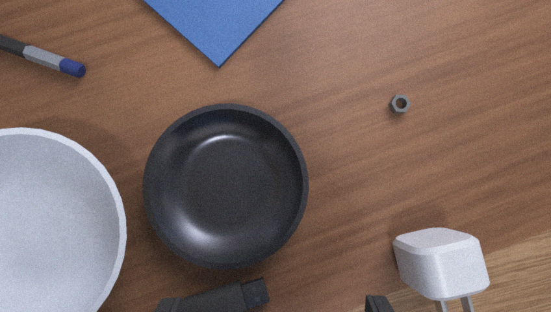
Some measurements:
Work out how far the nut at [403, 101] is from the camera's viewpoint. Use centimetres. 17.0
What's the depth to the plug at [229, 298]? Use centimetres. 15.1
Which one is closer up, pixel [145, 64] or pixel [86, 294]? pixel [86, 294]
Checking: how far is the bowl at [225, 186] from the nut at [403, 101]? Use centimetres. 11.0
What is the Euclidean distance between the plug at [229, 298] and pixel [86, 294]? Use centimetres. 6.8
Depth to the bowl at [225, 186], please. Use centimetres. 16.1
